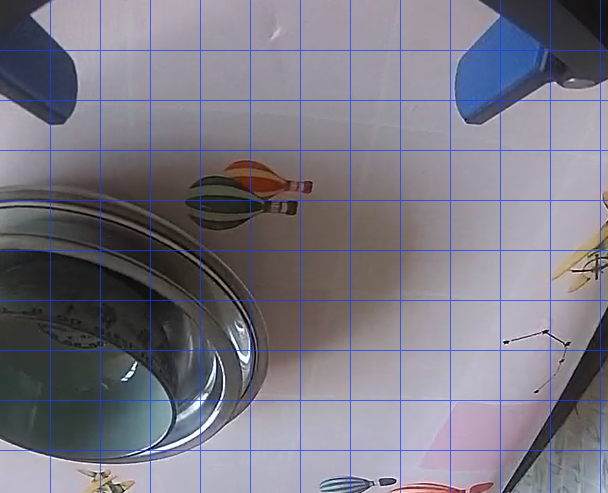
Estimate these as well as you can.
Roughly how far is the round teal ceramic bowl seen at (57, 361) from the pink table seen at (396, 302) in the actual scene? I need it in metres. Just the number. 0.184
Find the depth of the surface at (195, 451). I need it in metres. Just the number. 0.416
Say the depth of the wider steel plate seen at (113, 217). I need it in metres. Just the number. 0.222
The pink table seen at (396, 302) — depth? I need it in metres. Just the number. 0.317
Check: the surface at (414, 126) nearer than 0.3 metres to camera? yes
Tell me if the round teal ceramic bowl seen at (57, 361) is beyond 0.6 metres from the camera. no
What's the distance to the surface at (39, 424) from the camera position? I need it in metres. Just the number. 0.278
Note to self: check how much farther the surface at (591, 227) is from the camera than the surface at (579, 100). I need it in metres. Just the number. 0.046
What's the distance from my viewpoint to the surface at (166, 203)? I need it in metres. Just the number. 0.265
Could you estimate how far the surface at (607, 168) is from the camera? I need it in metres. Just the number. 0.263
